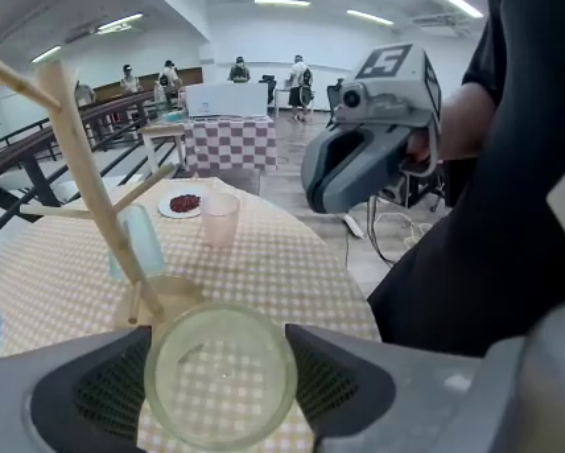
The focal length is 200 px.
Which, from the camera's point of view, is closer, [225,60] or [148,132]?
[148,132]

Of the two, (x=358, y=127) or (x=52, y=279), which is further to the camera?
(x=52, y=279)

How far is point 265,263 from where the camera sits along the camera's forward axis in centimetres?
39.1

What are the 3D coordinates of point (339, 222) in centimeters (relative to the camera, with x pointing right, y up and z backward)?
(52.4, 3.7, -187.2)

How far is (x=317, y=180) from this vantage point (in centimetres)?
16.3

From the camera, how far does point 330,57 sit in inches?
196.70

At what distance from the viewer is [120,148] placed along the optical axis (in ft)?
8.837

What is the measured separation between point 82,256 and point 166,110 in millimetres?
1462

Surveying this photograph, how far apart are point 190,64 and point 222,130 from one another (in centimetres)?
517.7

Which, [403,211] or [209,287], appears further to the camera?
[403,211]

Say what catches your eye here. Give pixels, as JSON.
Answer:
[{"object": "clear yellowish cup", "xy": [218, 375]}]

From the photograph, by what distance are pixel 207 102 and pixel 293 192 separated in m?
1.238

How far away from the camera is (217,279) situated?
13.47 inches

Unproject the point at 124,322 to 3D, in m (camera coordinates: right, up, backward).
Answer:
(-0.238, -0.157, -0.228)

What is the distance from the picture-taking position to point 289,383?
0.234ft

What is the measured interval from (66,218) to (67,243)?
5.51 inches

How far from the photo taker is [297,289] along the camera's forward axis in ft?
1.171

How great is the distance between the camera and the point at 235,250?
0.405 metres
